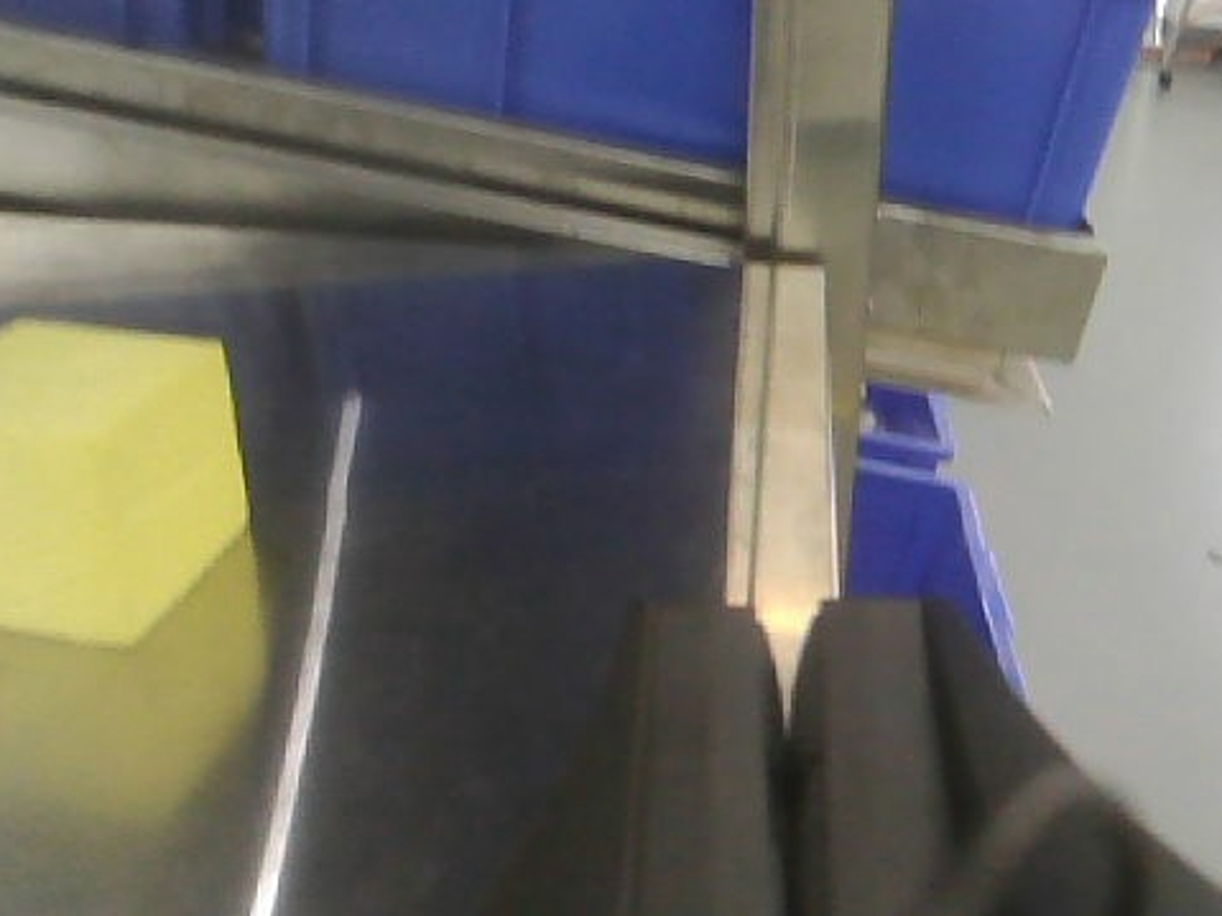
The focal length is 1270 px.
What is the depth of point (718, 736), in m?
0.097
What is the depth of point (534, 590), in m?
0.355
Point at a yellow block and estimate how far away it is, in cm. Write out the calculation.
Pixel: (108, 458)
Edges: (110, 330), (110, 644)
Size in the image = 644 - 330 = 314 px
Physical size ≈ 8.3 cm
Distance = focal length × physical size / size in the image = 1270 × 8.3 / 314 = 33.6 cm
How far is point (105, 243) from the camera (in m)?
0.562
